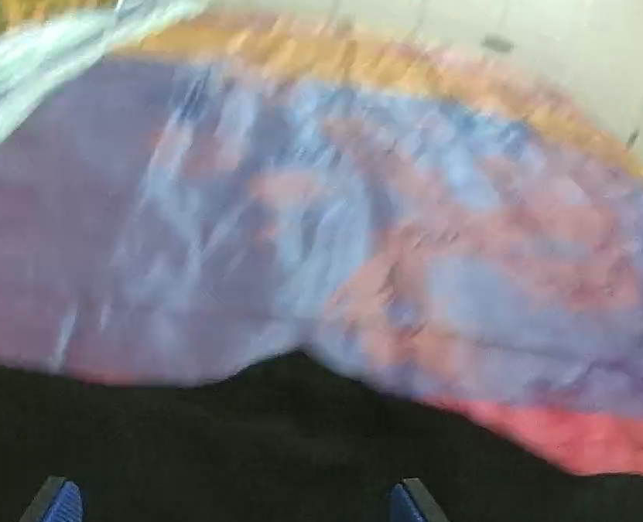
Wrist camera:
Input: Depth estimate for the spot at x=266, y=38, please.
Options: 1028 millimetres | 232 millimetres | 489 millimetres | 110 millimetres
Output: 1028 millimetres
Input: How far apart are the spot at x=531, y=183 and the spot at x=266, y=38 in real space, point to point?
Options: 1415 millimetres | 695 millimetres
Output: 695 millimetres
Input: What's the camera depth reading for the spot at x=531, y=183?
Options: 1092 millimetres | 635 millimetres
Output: 635 millimetres
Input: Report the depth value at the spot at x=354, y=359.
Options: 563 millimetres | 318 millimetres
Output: 318 millimetres
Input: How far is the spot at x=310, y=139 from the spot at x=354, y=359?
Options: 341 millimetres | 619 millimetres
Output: 341 millimetres
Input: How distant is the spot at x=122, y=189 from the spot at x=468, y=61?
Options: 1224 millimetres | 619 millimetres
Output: 1224 millimetres
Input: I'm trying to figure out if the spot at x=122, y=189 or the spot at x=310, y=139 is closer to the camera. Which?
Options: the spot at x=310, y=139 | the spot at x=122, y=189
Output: the spot at x=122, y=189
